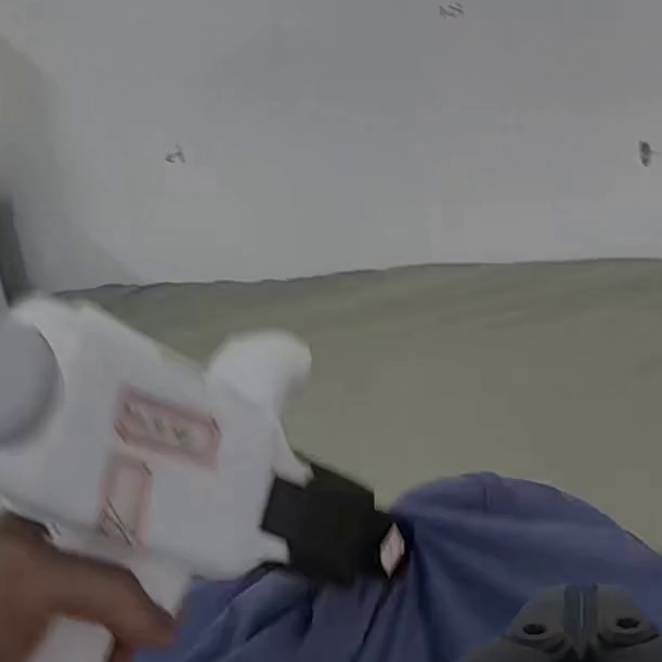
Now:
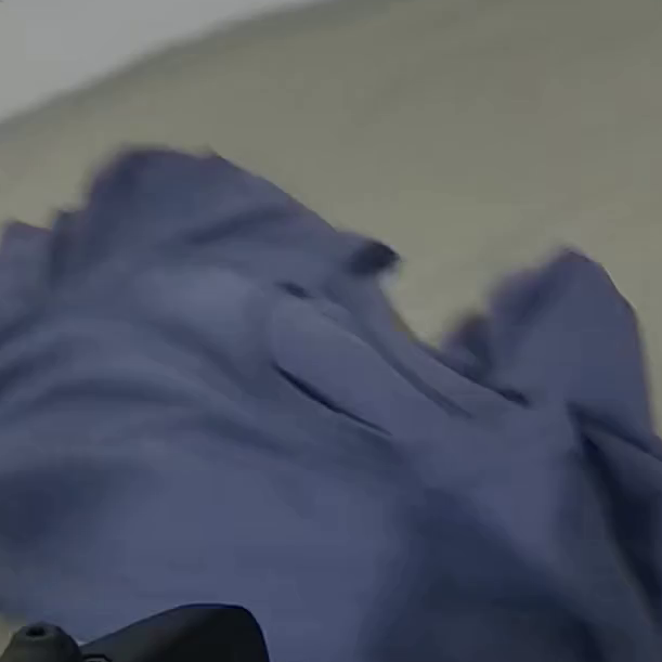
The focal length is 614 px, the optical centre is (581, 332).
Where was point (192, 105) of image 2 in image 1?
[404, 394]
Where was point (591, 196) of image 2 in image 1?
out of view
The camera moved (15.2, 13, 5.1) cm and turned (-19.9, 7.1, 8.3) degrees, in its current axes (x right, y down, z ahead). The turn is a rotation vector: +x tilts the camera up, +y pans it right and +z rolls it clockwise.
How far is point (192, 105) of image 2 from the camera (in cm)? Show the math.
Same point in image 1: (404, 394)
Lens distortion: too large to triangulate
Depth ≈ 56.0 cm
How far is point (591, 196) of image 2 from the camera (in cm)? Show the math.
Same point in image 1: out of view, so can't triangulate
Depth ≈ 33.7 cm
